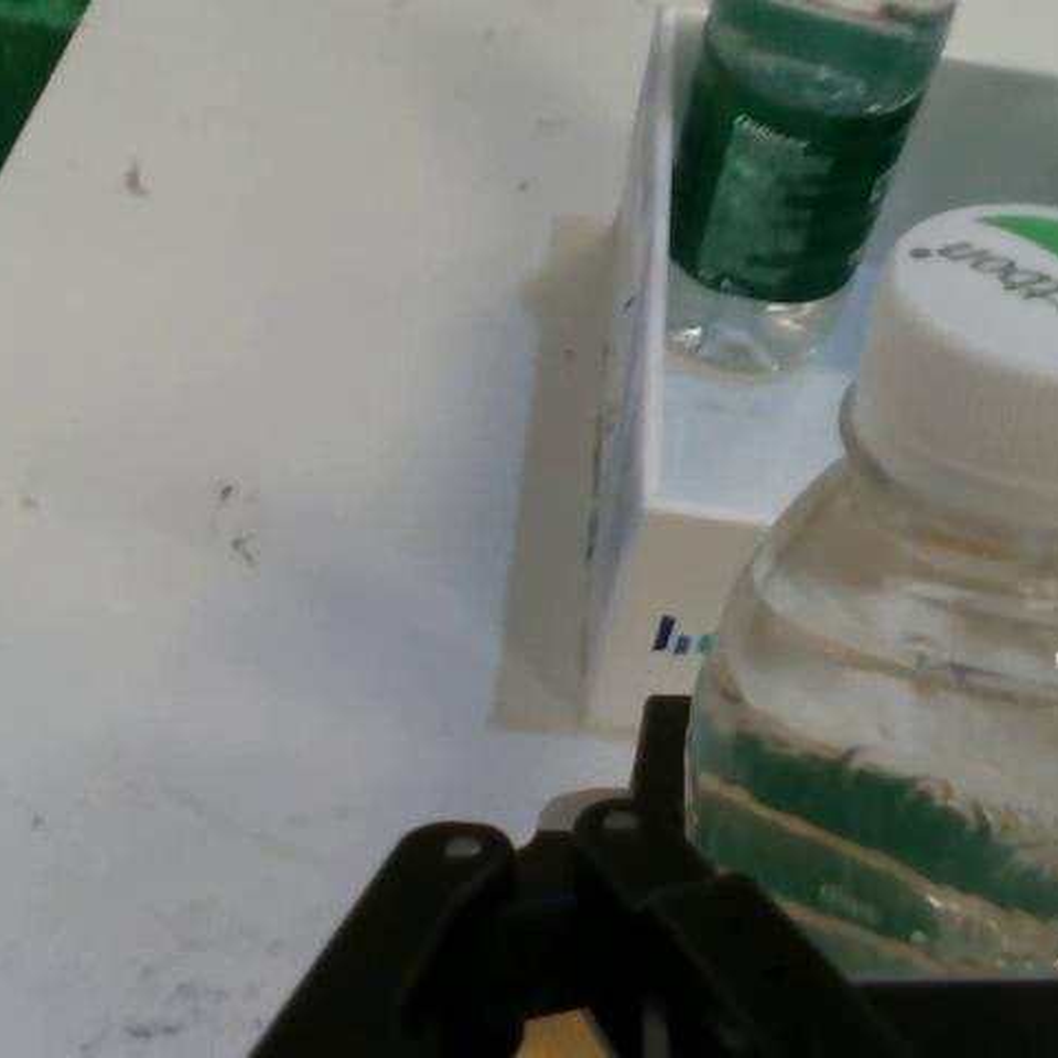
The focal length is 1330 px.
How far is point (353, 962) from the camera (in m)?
0.112
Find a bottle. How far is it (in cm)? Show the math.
Position in the image: (805, 89)
Edges: (681, 145), (882, 195)
Span in the image = sqrt((882 - 681)**2 + (195 - 145)**2) = 207 px
Real span ~ 5.5 cm
Distance = focal length * real span / span in the image = 1330 * 5.5 / 207 = 35.3 cm
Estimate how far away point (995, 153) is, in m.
0.403
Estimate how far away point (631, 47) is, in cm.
51.0
